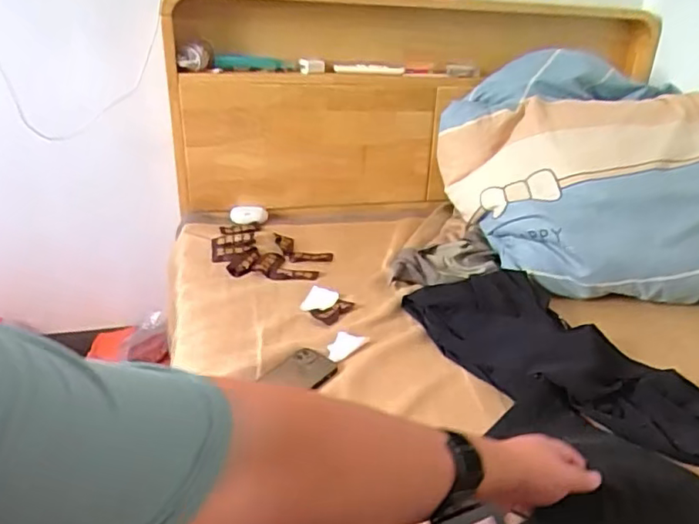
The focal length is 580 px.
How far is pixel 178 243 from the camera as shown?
4.157 feet

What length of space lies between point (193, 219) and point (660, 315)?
0.977m

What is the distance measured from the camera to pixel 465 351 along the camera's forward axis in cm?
91.4

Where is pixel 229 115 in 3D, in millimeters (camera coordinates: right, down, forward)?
(-247, -302, 1218)

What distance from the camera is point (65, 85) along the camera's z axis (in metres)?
1.451

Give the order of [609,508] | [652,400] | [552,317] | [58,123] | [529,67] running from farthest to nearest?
[58,123] > [529,67] > [552,317] > [652,400] > [609,508]

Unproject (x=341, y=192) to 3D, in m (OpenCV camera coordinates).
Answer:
(-0.019, -0.162, 1.351)

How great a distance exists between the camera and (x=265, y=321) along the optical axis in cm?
101.9

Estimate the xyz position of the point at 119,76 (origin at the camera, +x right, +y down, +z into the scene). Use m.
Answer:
(-0.501, -0.404, 1.302)

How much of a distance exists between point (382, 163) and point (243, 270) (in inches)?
16.73

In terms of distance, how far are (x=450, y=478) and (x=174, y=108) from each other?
1.022m

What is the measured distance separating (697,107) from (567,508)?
890mm

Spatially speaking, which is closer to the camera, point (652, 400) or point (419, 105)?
point (652, 400)

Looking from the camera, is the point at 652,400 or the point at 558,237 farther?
the point at 558,237

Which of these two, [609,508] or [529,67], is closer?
[609,508]

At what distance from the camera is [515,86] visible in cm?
122.9

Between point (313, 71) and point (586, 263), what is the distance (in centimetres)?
69.6

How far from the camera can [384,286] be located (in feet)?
3.593

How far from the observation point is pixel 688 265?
100.2 cm

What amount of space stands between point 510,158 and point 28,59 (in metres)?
1.157

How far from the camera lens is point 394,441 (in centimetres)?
42.8

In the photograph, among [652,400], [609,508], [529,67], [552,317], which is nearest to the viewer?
[609,508]

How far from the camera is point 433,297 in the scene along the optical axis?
1.010 metres
